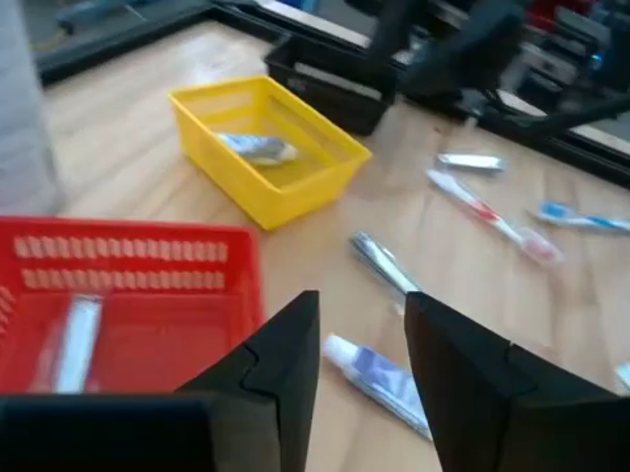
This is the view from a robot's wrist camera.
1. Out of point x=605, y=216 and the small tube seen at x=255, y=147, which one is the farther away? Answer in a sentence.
The more distant is point x=605, y=216.
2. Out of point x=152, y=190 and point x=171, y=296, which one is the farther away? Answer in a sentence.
The more distant is point x=152, y=190.
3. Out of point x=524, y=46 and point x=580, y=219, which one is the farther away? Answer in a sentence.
The more distant is point x=580, y=219.
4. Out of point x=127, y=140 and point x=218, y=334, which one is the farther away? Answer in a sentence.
The more distant is point x=127, y=140.
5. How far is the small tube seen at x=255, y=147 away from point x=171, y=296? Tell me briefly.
About 15.2cm apart.
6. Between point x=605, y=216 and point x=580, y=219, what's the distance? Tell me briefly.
Around 6.5cm, point to point.
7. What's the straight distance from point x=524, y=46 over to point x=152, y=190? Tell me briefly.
Looks like 29.4cm.
